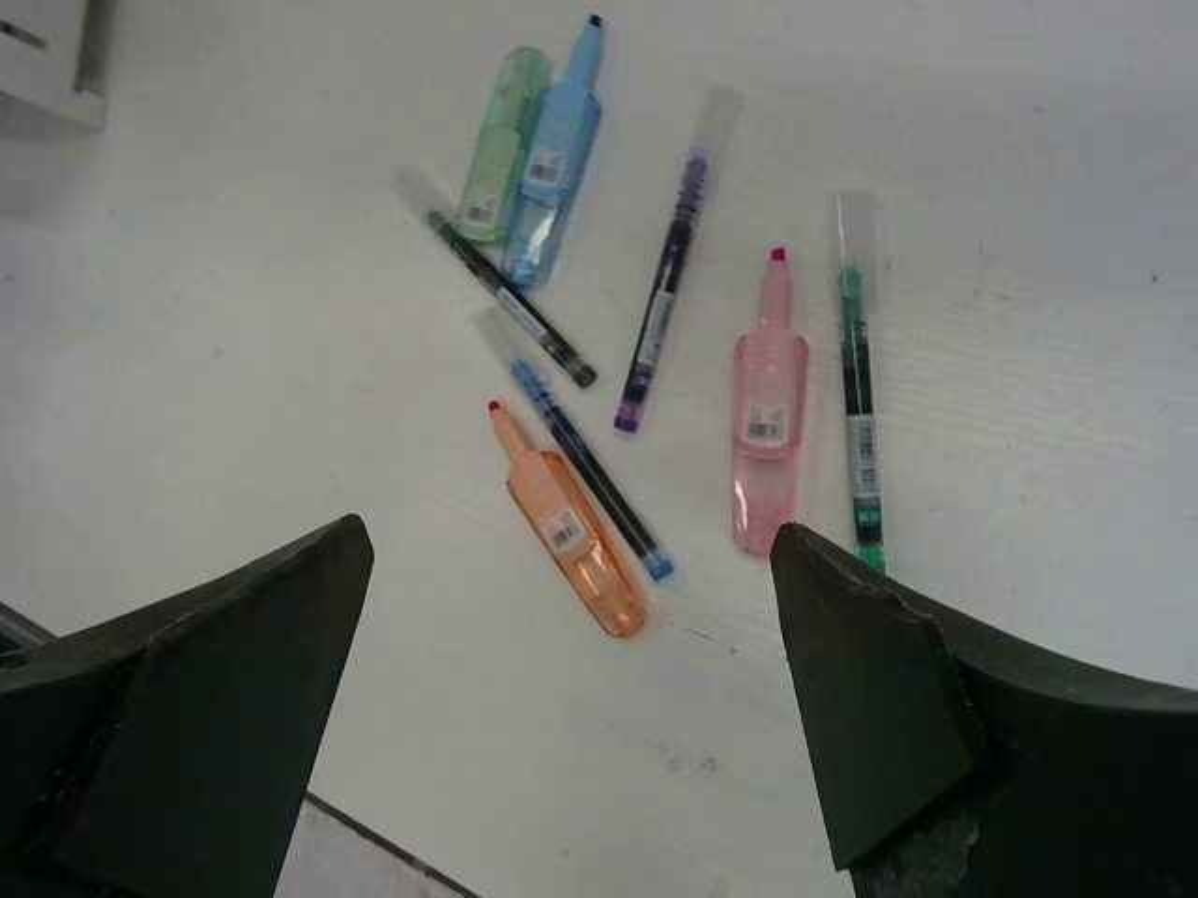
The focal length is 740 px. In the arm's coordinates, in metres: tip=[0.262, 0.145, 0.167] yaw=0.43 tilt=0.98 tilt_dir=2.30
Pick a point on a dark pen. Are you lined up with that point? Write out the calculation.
Dark pen: at (510, 302)
Where the gripper would land if lowered straight down: (733, 516)
Offset right in the image ≈ -0.098 m
Offset up in the image ≈ 0.090 m
Image right, in the arm's axes = (cos(yaw), sin(yaw)) = (cos(0.43), sin(0.43)) = (0.909, 0.417)
Image up, in the arm's axes = (-sin(yaw), cos(yaw)) = (-0.417, 0.909)
Move = offset right × image right + offset up × image up = -0.098 × (0.909, 0.417) + 0.090 × (-0.417, 0.909) = (-0.127, 0.041) m
New position = tip + move = (0.262, 0.145) + (-0.127, 0.041) = (0.135, 0.186) m
Length of the move = √((-0.127)² + 0.041²) = 0.133 m
Lined up (within 0.02 m)? 0.133 ≥ 0.02, so no
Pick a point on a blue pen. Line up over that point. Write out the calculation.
Blue pen: at (584, 459)
Where the gripper would land if lowered straight down: (733, 516)
Offset right in the image ≈ -0.062 m
Offset up in the image ≈ 0.022 m
Image right, in the arm's axes = (cos(yaw), sin(yaw)) = (cos(0.43), sin(0.43)) = (0.909, 0.417)
Image up, in the arm's axes = (-sin(yaw), cos(yaw)) = (-0.417, 0.909)
Move = offset right × image right + offset up × image up = -0.062 × (0.909, 0.417) + 0.022 × (-0.417, 0.909) = (-0.066, -0.006) m
New position = tip + move = (0.262, 0.145) + (-0.066, -0.006) = (0.196, 0.139) m
Length of the move = √((-0.066)² + (-0.006)²) = 0.066 m
Lined up to begin with (within 0.02 m)? 0.066 ≥ 0.02, so no
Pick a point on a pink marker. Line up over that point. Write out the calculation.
Pink marker: at (768, 418)
Where the gripper would land if lowered straight down: (733, 516)
Offset right in the image ≈ 0.014 m
Offset up in the image ≈ 0.036 m
Image right, in the arm's axes = (cos(yaw), sin(yaw)) = (cos(0.43), sin(0.43)) = (0.909, 0.417)
Image up, in the arm's axes = (-sin(yaw), cos(yaw)) = (-0.417, 0.909)
Move = offset right × image right + offset up × image up = 0.014 × (0.909, 0.417) + 0.036 × (-0.417, 0.909) = (-0.002, 0.039) m
New position = tip + move = (0.262, 0.145) + (-0.002, 0.039) = (0.260, 0.184) m
Length of the move = √((-0.002)² + 0.039²) = 0.039 m
Lined up to begin with (within 0.02 m)? 0.039 ≥ 0.02, so no
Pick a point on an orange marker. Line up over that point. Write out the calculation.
Orange marker: at (571, 530)
Where the gripper would land if lowered straight down: (733, 516)
Offset right in the image ≈ -0.065 m
Offset up in the image ≈ -0.008 m
Image right, in the arm's axes = (cos(yaw), sin(yaw)) = (cos(0.43), sin(0.43)) = (0.909, 0.417)
Image up, in the arm's axes = (-sin(yaw), cos(yaw)) = (-0.417, 0.909)
Move = offset right × image right + offset up × image up = -0.065 × (0.909, 0.417) + (-0.008) × (-0.417, 0.909) = (-0.056, -0.034) m
New position = tip + move = (0.262, 0.145) + (-0.056, -0.034) = (0.206, 0.111) m
Length of the move = √((-0.056)² + (-0.034)²) = 0.066 m
Lined up to begin with (within 0.02 m)? 0.066 ≥ 0.02, so no
